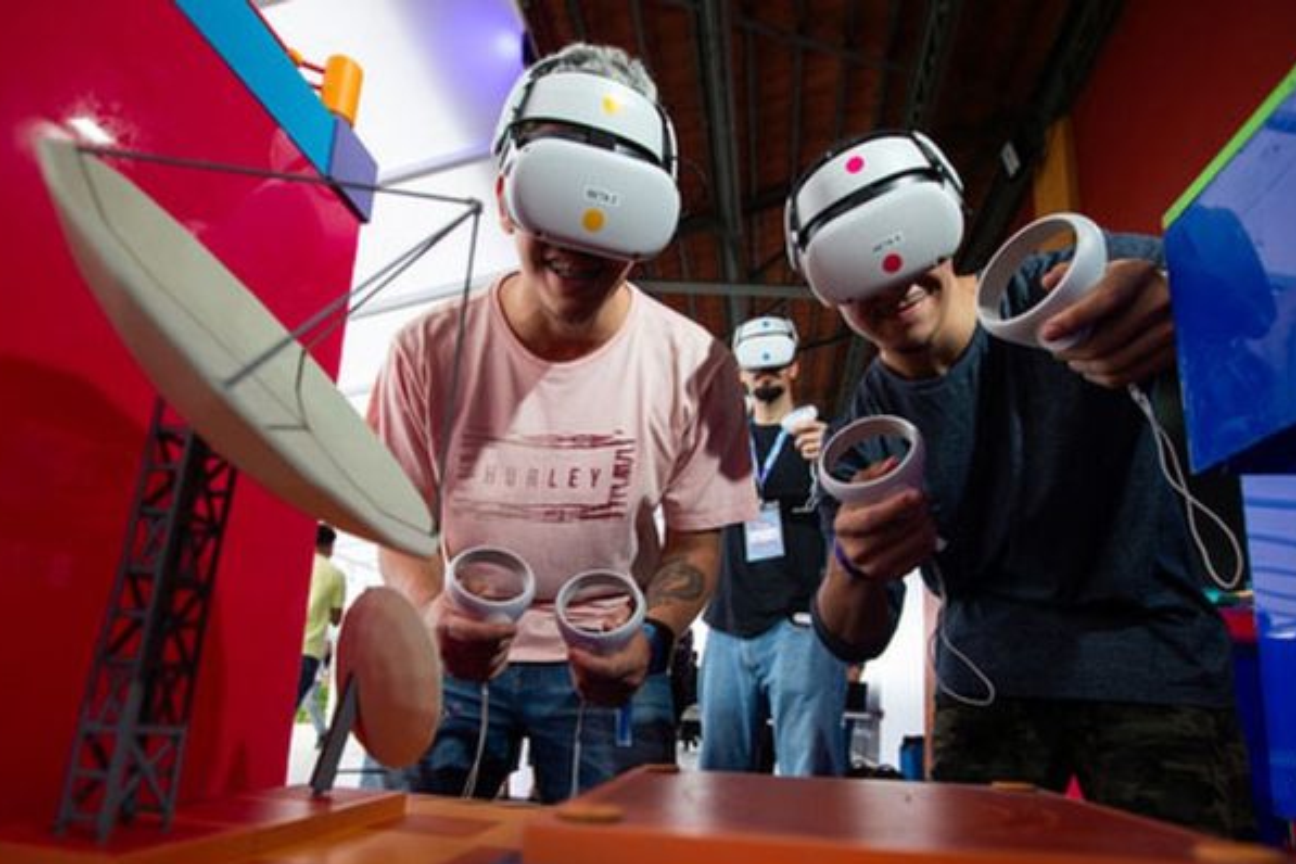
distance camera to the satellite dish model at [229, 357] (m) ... 0.699
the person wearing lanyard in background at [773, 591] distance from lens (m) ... 2.574
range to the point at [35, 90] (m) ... 0.854
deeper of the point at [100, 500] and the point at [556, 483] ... point at [556, 483]
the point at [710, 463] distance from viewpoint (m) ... 1.558
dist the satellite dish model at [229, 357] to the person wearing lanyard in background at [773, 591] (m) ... 2.029
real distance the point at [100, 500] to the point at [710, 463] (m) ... 0.895
